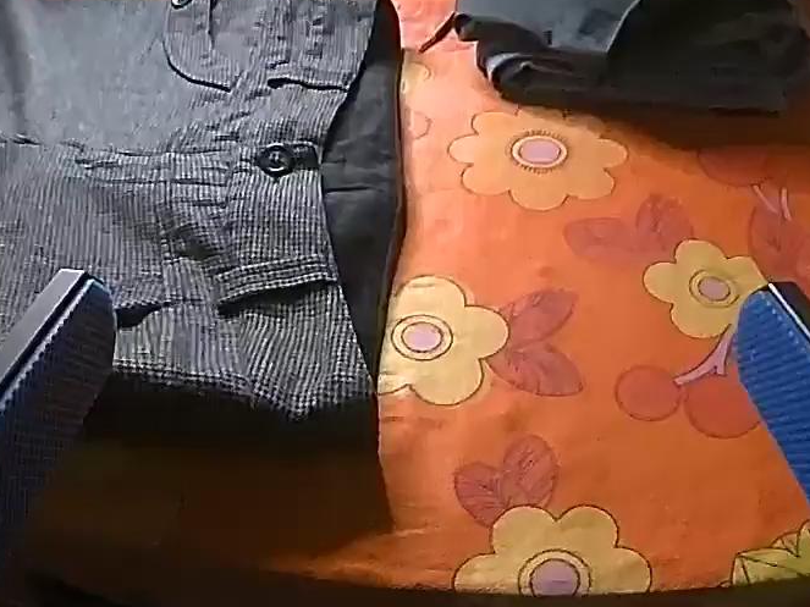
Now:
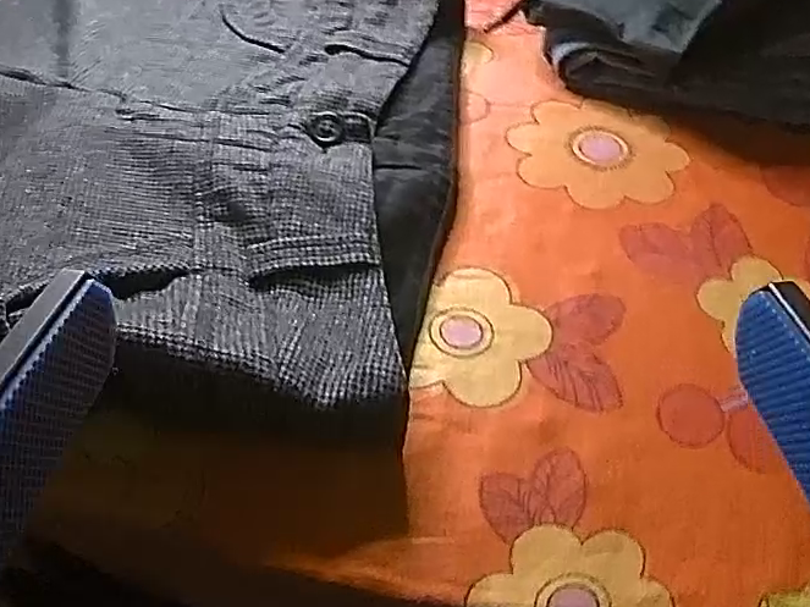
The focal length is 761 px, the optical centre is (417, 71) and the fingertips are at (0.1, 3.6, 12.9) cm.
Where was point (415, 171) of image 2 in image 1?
[364, 191]
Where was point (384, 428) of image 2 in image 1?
[357, 432]
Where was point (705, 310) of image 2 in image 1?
[653, 294]
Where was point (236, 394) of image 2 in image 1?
[214, 414]
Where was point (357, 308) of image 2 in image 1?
[321, 324]
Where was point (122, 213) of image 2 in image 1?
[93, 257]
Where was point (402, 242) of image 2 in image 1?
[358, 258]
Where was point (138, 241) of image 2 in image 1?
[110, 282]
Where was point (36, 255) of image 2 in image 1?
[17, 304]
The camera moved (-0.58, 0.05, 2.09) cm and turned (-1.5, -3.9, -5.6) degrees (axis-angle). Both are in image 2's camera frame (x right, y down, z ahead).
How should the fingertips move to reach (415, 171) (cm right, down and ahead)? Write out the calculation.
Same point in image 1: (364, 191)
Lens distortion: small
With the camera's turn undone = (364, 191) rotated by (1.5, 3.9, 5.6) degrees = (406, 167)
Parallax in x = 406 - 415 = -9 px, too small to triangulate
Depth by eye ≈ 37.4 cm
Right of the camera = (x - centre x) · depth / focal length = (415 - 417) · 37.4 / 761 = -0.1 cm
Down from the camera = (y - centre y) · depth / focal length = (171 - 71) · 37.4 / 761 = 4.9 cm
From the fingertips = (right, down, depth) - fingertips = (-0.1, 4.9, 37.4) - (0.1, 3.6, 12.9) = (-0.2, 1.3, 24.5) cm
Would closing now pinch that exact spot? no
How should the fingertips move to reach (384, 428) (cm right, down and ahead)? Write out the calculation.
Same point in image 1: (357, 432)
Lens distortion: large, but it mostly cancels out here
With the camera's turn undone = (357, 432) rotated by (1.5, 3.9, 5.6) degrees = (376, 401)
Parallax in y = 401 - 428 = -27 px
Pixels from centre = 401 - 71 = 330 px
Depth = (focal length · move down - pixels from centre · move ahead) / parallax = (761 · 0.05 - 330 · 2.09) / (-27) = (38.05 - 689.7) / (-27) = -651.65 / (-27) = 24.1 cm
Right of the camera ≈ -1.2 cm
Down from the camera ≈ 12.3 cm
From the fingertips = (right, down, depth) - fingertips = (-1.2, 12.3, 24.1) - (0.1, 3.6, 12.9) = (-1.3, 8.7, 11.2) cm
Would closing now pinch that exact spot? no
